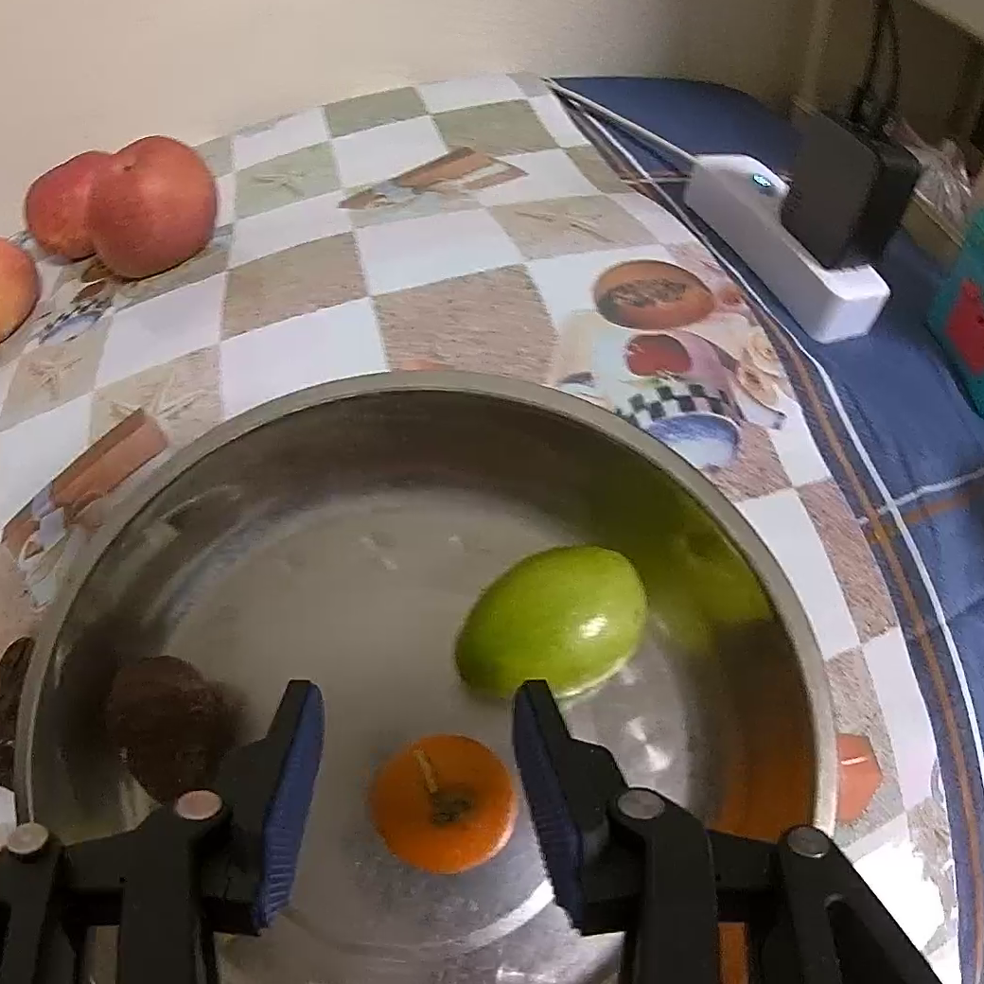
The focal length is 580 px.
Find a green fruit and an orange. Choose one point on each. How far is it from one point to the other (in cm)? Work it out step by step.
Green fruit: pixel (565, 617), depth ≈ 13.9 cm
Orange: pixel (444, 805), depth ≈ 12.7 cm
Offset across the image ≈ 5.3 cm
Depth offset = 13.9 - 12.7 = 1.2 cm
Total distance = √(offset across the image² + depth offset²) = √(5.3² + 1.2²) = 5.4 cm
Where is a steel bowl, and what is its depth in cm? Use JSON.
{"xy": [328, 535], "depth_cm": 19.2}
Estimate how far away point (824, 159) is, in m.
0.15
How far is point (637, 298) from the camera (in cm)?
20.7
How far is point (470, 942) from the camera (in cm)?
13.8
